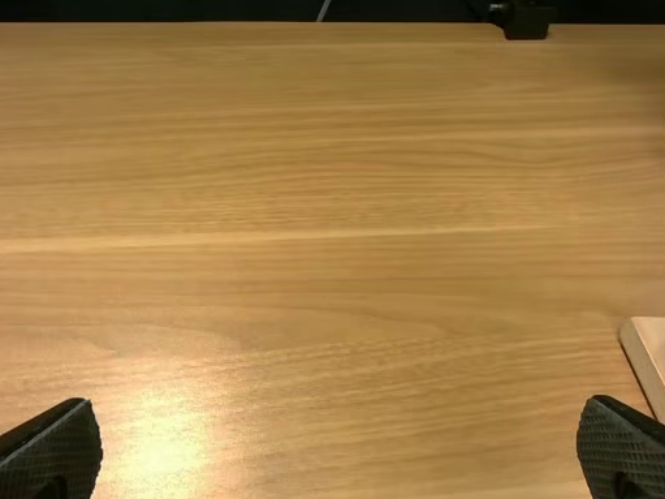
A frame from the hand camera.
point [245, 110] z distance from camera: 42.1 cm
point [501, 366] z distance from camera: 24.8 cm
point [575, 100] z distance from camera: 45.3 cm
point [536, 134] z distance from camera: 40.9 cm
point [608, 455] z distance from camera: 7.3 cm
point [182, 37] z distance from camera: 52.9 cm
